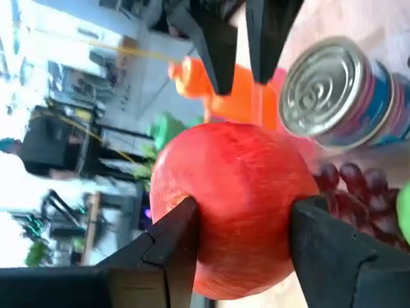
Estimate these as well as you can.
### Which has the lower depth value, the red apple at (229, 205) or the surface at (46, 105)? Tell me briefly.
The red apple at (229, 205), I think.

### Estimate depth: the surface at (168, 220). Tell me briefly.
3.2 in, roughly.

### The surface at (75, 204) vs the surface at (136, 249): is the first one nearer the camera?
Nope.

